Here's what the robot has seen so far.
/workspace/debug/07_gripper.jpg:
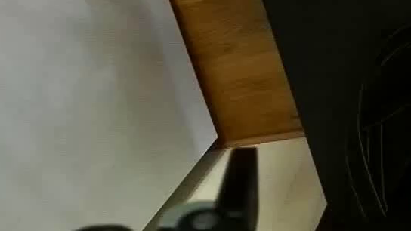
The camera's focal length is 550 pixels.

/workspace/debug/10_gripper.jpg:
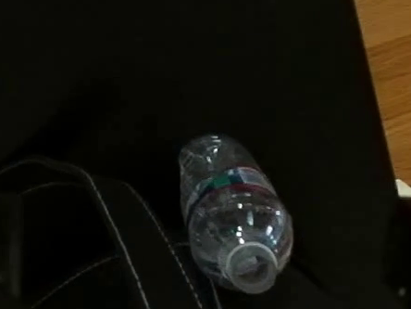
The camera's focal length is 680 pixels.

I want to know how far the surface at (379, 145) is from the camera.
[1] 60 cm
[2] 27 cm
1
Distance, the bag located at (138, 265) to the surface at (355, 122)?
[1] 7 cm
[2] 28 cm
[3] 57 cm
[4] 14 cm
2
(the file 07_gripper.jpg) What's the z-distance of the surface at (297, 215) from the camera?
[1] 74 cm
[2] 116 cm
2
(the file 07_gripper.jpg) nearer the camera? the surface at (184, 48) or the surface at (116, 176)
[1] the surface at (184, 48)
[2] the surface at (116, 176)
2
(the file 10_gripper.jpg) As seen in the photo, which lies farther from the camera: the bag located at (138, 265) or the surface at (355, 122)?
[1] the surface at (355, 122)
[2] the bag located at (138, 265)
1
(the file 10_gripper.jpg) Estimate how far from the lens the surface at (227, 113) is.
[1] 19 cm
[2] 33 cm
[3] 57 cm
3
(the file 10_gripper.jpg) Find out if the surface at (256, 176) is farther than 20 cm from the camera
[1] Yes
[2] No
1
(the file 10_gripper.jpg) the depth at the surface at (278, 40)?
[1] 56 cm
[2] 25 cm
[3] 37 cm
1
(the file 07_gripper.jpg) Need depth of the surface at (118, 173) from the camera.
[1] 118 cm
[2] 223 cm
1
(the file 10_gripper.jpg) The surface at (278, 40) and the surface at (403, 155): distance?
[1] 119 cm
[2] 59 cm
2
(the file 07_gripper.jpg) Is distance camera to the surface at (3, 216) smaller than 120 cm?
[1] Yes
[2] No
1
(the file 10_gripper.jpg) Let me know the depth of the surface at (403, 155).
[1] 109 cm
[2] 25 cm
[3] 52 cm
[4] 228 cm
1
